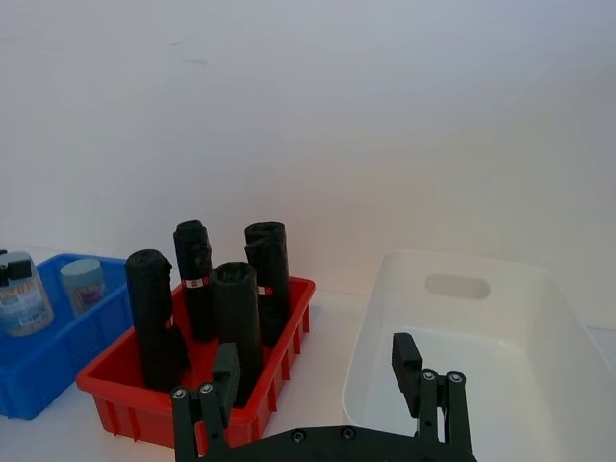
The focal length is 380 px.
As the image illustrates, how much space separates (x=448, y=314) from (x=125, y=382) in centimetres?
39.1

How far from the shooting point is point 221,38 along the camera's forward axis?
51.3 cm

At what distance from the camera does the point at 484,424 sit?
370 mm

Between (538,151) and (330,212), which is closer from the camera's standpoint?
(538,151)

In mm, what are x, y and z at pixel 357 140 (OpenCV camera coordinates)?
(69, -124, 514)

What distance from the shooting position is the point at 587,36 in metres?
0.399

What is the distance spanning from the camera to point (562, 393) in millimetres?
351

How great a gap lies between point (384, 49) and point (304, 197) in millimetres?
226

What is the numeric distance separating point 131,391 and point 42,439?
0.415 ft

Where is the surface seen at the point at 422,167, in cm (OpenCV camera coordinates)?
(15.3, -8.4, 50.3)

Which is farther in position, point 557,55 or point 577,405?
point 557,55

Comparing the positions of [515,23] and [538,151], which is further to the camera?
[538,151]

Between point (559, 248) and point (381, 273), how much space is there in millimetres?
244

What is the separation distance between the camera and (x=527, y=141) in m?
0.454

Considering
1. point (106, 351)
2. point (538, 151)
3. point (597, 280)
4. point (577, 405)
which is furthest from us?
point (597, 280)

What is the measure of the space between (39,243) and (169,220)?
0.340 m

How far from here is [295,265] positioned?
0.622 meters

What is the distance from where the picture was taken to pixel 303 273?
62.3 centimetres

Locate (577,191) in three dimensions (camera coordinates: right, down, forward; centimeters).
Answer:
(33.1, -4.9, 45.8)

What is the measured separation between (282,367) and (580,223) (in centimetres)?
40.8

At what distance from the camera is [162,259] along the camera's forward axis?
0.374 m

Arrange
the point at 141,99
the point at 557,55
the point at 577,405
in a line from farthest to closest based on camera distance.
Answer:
the point at 141,99 → the point at 557,55 → the point at 577,405

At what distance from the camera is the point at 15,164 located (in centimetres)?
70.6
